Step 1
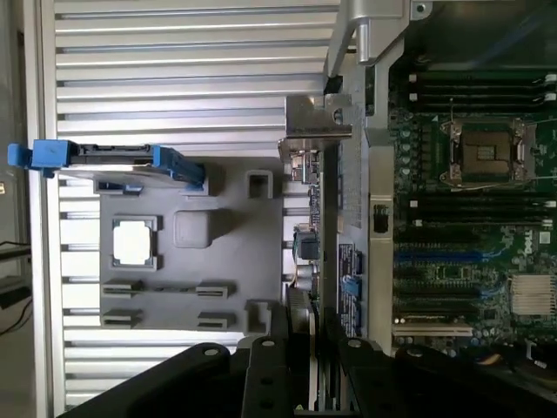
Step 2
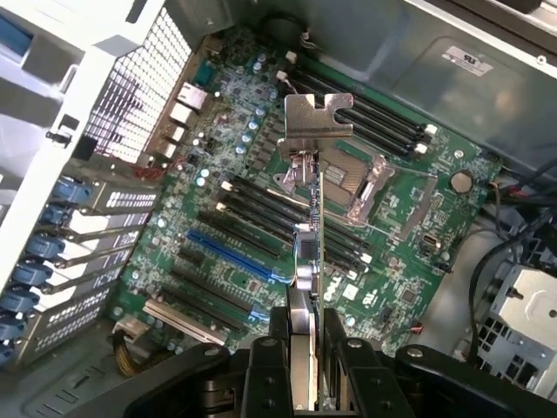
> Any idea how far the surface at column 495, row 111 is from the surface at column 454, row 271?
about 6.2 in
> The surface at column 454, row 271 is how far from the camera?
about 13.3 in
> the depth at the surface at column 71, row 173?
about 8.7 in
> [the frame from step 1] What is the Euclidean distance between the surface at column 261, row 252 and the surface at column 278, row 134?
about 5.6 in
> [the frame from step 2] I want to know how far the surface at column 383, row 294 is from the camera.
about 13.2 in
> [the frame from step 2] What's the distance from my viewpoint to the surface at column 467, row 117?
about 11.5 in
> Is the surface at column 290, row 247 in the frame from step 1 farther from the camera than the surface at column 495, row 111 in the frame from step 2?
yes
